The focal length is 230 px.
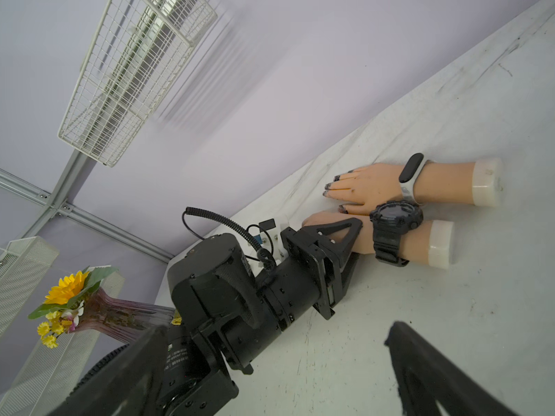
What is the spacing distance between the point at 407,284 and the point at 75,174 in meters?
0.80

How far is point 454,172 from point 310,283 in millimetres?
200

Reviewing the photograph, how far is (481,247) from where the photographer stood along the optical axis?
253 millimetres

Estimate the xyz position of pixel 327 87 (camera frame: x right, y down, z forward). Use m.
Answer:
(0.102, -0.228, 0.469)

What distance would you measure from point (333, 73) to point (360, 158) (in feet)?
0.54

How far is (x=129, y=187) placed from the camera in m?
0.68

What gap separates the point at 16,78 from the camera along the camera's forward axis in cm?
47.5

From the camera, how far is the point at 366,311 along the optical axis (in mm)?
301

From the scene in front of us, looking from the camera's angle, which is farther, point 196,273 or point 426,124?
point 426,124

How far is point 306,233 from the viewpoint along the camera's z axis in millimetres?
271

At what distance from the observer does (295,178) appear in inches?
22.41

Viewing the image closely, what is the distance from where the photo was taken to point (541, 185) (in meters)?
0.24

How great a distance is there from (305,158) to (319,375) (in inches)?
16.76

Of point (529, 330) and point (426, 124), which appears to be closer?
point (529, 330)

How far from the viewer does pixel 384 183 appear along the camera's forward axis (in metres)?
0.33

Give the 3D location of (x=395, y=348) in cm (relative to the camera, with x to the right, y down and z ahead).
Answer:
(4.6, 5.0, 9.2)

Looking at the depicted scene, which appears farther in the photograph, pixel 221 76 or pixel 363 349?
pixel 221 76

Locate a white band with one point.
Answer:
(411, 172)

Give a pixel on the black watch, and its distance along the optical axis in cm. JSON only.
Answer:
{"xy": [394, 219], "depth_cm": 25.6}
